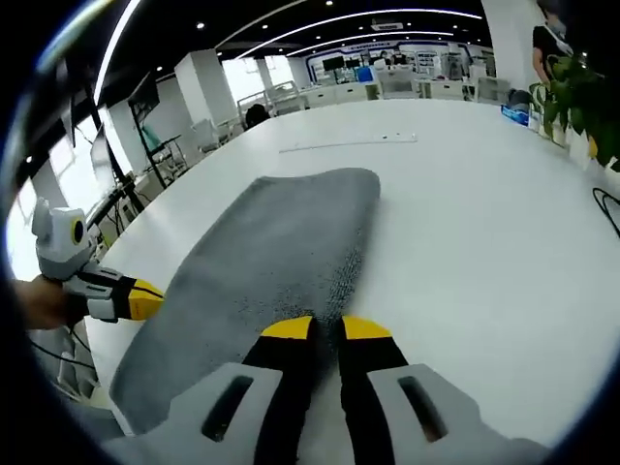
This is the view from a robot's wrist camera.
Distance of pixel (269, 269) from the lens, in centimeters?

It's about 16.0 cm away.

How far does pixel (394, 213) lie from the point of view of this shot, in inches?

It's roughly 7.8 in from the lens.

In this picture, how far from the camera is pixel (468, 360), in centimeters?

Roughly 8.1 cm from the viewpoint.

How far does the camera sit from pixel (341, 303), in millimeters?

Looks like 125 mm.

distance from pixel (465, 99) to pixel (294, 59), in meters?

Estimated: 6.089 m.

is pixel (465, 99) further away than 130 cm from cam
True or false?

true

